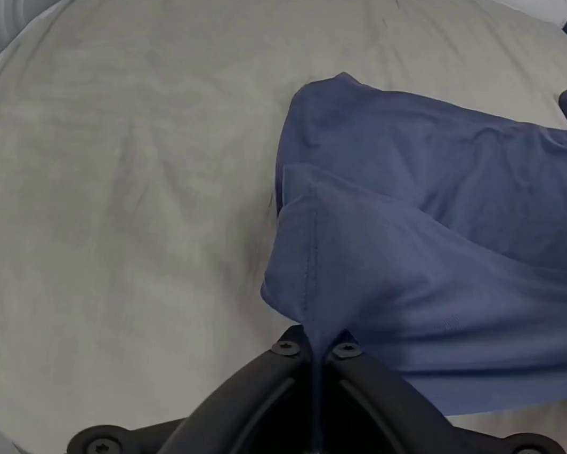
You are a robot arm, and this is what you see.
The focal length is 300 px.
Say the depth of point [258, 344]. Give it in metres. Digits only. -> 0.212
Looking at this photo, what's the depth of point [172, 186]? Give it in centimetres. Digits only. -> 26.6
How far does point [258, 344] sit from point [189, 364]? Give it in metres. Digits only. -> 0.053
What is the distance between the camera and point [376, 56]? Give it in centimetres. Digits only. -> 36.2
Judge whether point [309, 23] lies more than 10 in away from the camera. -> yes
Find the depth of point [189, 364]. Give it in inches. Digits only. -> 8.0
